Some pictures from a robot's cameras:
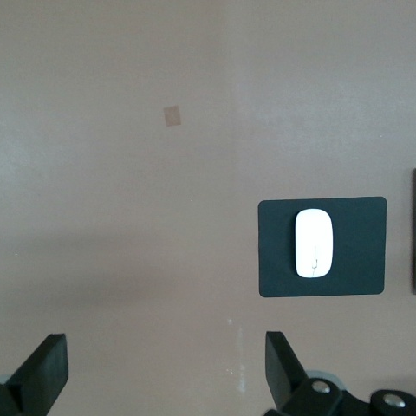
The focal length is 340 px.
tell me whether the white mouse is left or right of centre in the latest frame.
right

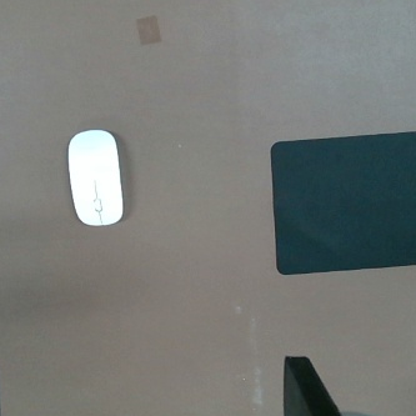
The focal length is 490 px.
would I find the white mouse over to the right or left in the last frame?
left

